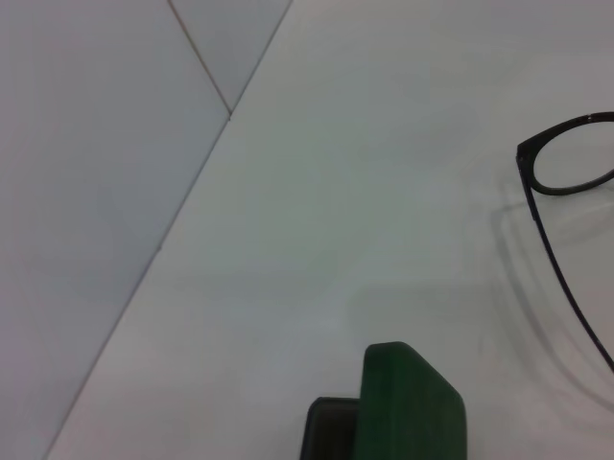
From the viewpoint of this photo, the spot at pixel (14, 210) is 31 cm away.
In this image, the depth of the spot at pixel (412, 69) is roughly 45 cm.
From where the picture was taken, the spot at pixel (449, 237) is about 35 cm away.
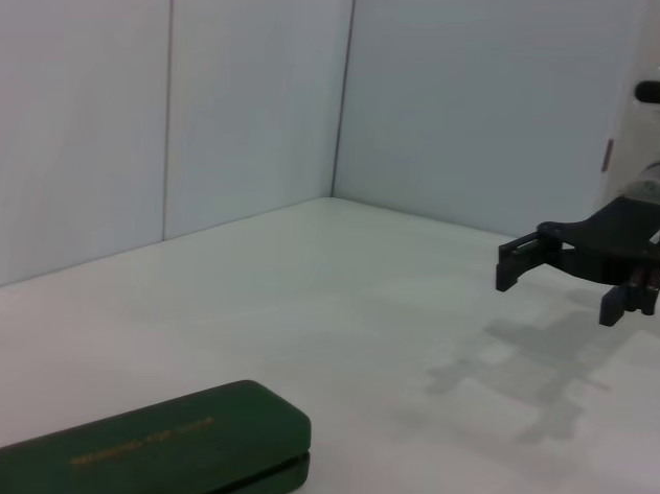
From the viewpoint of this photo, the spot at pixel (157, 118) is 65 cm away.
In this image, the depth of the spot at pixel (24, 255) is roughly 55 cm.
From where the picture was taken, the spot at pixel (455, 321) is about 59 cm away.
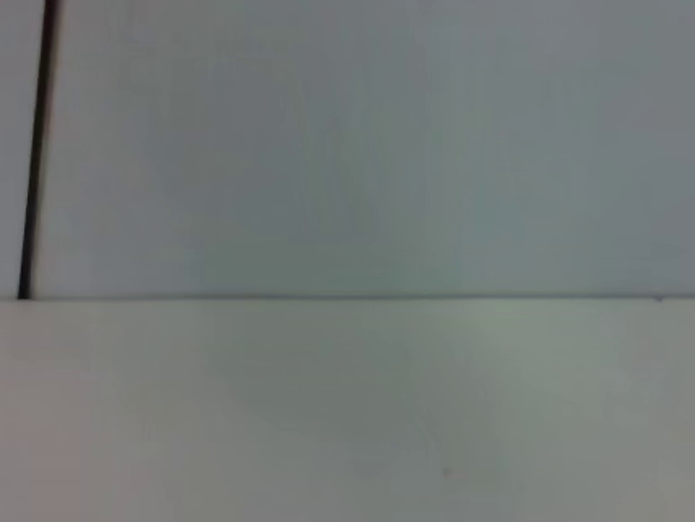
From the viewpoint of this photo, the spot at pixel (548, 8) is 29 cm away.
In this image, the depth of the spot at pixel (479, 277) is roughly 37 cm.
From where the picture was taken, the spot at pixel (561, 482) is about 32 cm away.
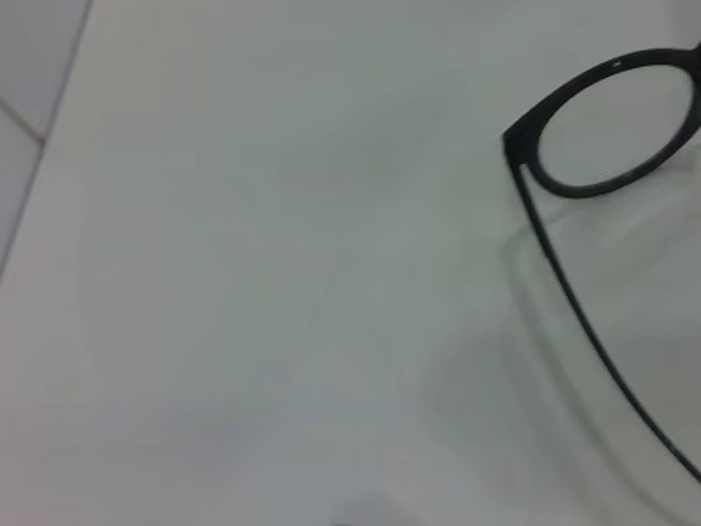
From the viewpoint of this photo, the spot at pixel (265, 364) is 39 cm away.
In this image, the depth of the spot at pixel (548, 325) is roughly 35 cm.
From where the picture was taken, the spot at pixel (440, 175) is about 41 cm away.
